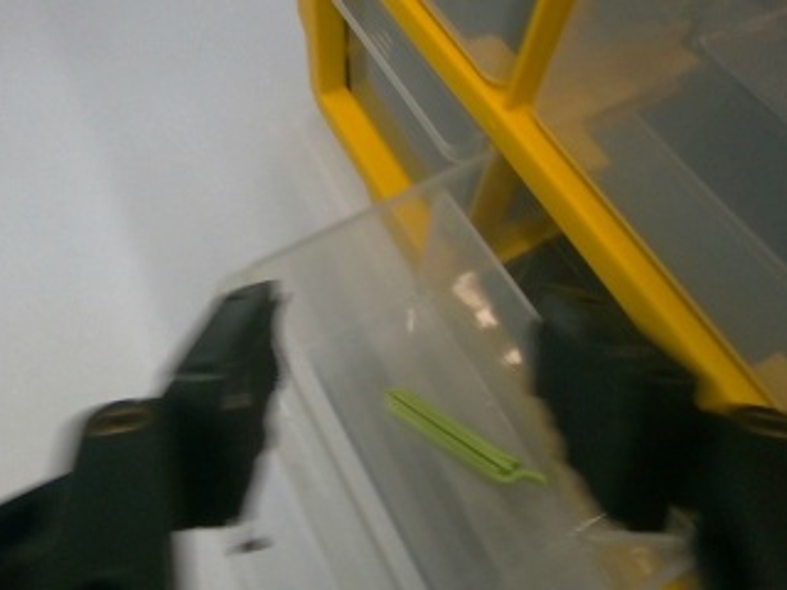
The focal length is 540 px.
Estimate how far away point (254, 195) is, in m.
0.289
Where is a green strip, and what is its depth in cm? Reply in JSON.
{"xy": [451, 436], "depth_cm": 20.2}
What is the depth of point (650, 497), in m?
0.075
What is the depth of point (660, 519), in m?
0.075
